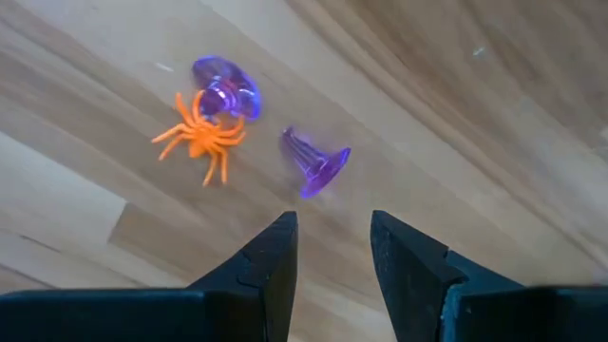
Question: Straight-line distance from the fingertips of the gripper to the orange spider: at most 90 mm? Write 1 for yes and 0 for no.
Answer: 1

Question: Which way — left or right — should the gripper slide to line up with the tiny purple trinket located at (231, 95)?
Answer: left

